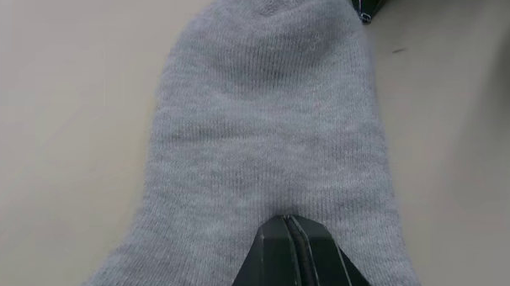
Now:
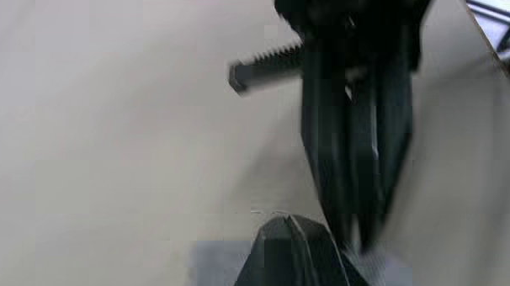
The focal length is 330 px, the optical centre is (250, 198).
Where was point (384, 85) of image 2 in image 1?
moved
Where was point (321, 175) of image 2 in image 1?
moved
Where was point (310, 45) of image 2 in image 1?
moved
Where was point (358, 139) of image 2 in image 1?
moved
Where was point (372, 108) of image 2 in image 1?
moved
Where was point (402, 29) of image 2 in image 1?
moved
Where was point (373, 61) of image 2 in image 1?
moved
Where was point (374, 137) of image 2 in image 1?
moved
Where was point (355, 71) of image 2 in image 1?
moved
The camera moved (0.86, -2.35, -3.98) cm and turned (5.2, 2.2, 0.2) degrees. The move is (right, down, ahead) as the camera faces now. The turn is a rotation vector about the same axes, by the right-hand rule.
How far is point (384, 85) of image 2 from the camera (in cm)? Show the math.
In image 1: it moved, so can't triangulate
Depth ≈ 10.2 cm
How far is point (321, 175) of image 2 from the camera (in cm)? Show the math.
In image 1: it moved, so can't triangulate
Depth ≈ 9.6 cm
